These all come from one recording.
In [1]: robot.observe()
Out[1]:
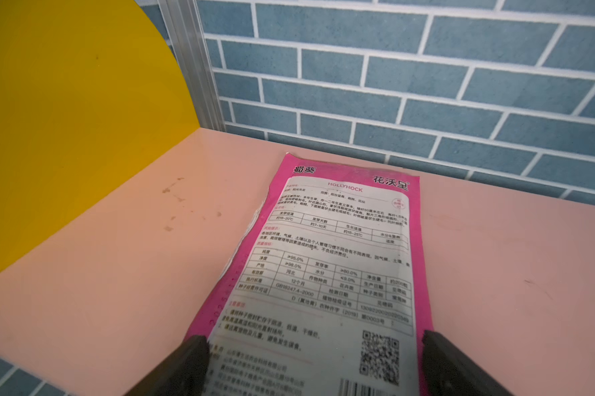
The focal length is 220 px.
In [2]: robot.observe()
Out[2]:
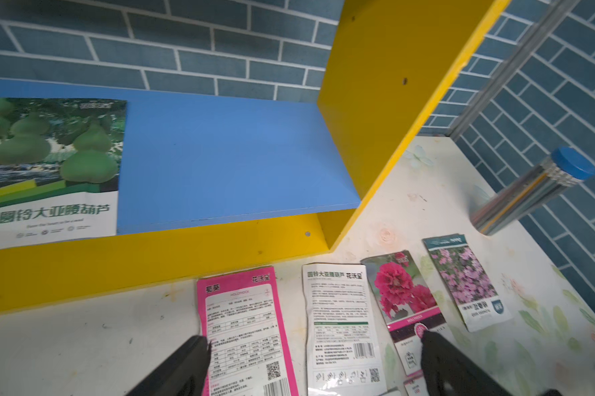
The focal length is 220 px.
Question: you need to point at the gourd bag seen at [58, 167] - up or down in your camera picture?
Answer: up

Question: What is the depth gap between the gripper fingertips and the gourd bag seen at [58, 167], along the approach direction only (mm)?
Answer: 139

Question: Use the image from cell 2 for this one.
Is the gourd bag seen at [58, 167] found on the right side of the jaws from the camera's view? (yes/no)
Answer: No.

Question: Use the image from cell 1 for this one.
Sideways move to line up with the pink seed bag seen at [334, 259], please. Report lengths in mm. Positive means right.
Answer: +12

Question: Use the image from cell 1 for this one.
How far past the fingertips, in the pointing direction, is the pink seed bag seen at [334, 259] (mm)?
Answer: 42

